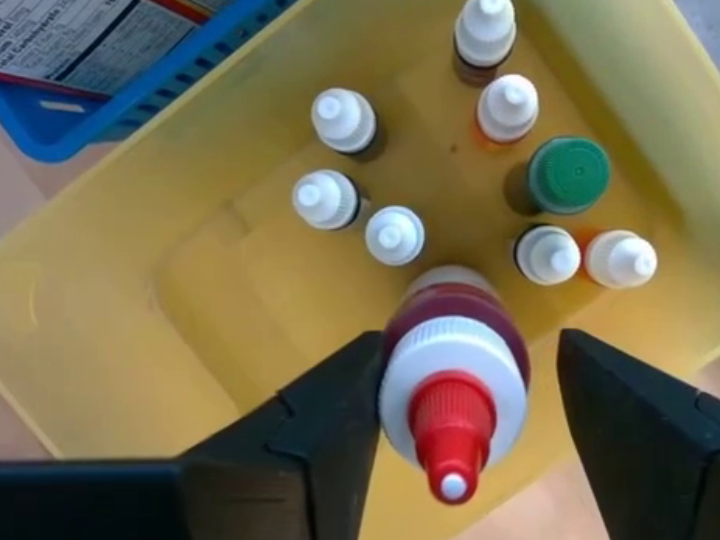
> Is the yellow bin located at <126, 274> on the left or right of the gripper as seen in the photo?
left
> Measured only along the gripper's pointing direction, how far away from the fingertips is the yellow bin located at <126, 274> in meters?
roughly 0.070 m
